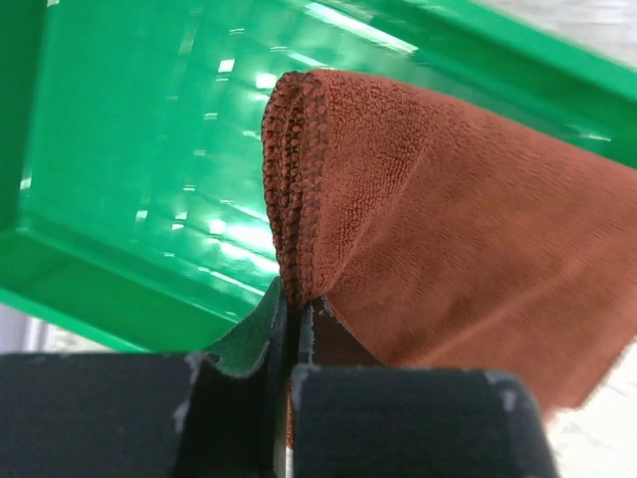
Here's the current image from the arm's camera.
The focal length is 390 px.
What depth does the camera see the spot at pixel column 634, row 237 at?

19.2 cm

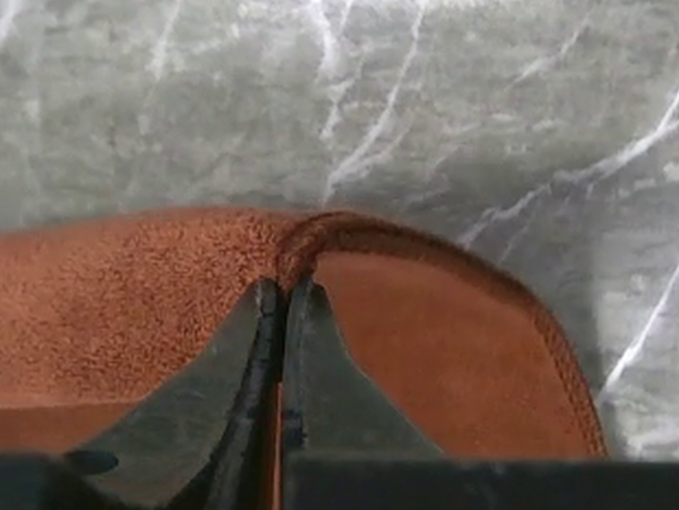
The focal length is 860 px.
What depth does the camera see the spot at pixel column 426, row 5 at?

25.6 cm

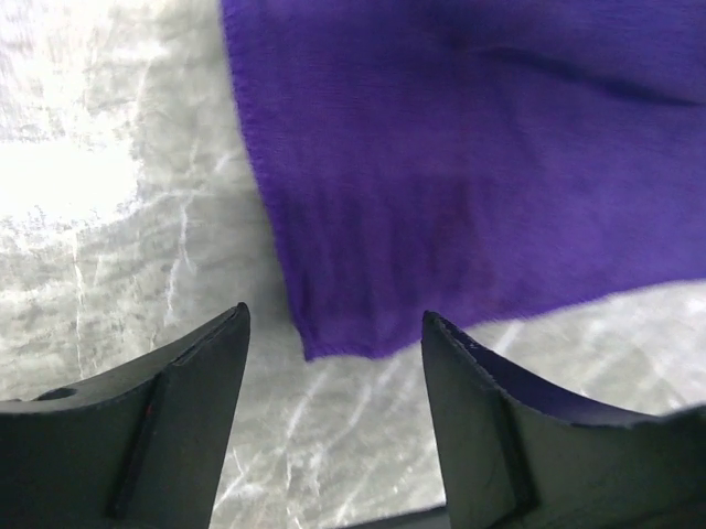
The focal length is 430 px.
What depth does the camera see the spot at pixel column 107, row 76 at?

11.8 cm

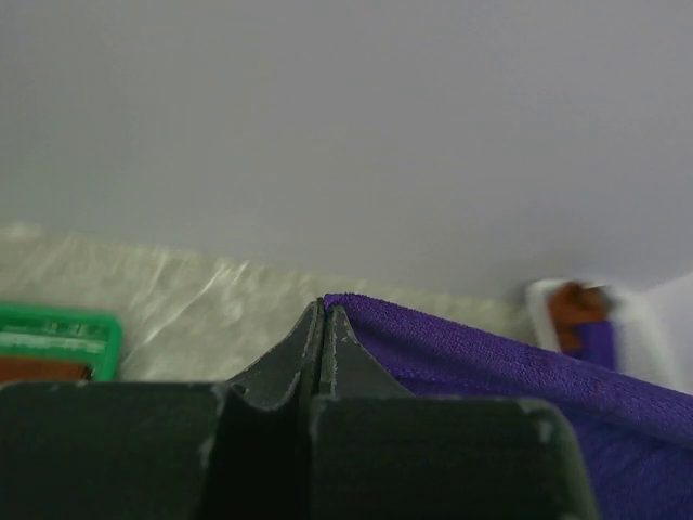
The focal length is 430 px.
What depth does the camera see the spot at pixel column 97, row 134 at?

38.3 cm

